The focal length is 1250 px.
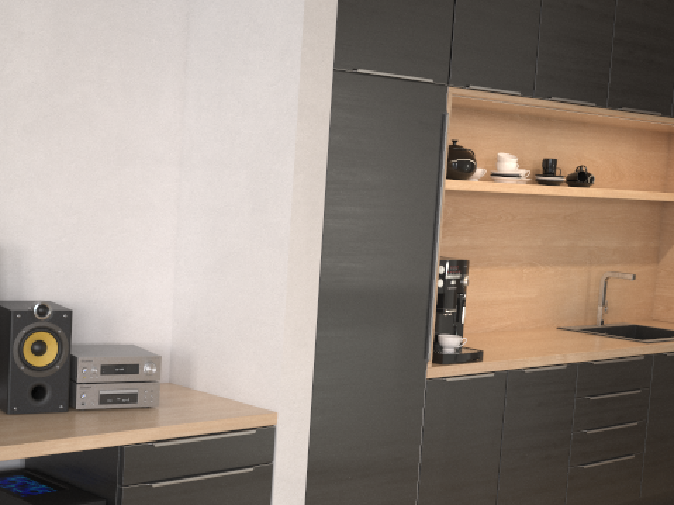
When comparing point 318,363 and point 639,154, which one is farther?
point 639,154

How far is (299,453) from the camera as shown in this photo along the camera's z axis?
424cm

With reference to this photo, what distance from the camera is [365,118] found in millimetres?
4319

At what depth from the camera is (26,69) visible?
4.04 meters

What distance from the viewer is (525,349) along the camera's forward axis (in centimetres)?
538

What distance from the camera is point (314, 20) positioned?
4102mm

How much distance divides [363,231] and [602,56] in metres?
1.57

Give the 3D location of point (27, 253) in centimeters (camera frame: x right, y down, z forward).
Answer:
(-102, 0, 410)

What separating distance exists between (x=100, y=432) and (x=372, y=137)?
55.8 inches

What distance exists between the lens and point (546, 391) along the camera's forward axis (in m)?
5.25

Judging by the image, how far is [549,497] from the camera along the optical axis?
535 centimetres

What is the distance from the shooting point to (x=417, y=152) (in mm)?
4528

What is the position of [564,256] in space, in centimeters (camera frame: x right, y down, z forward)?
(114, 2, 629)

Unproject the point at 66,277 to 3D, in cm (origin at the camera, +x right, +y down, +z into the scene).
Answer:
(-92, 9, 422)

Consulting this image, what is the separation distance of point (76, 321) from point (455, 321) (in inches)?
61.3

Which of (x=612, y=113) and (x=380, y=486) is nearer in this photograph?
(x=380, y=486)

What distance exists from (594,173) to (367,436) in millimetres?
2496

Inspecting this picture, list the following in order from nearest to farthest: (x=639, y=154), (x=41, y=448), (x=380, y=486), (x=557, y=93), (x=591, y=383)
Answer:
(x=41, y=448), (x=380, y=486), (x=557, y=93), (x=591, y=383), (x=639, y=154)

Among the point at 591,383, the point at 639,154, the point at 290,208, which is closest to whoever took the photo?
the point at 290,208

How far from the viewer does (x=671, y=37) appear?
5.67 m

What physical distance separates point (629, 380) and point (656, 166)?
1567 millimetres

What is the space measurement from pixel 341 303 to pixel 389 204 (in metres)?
0.40

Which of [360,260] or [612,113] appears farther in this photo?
[612,113]
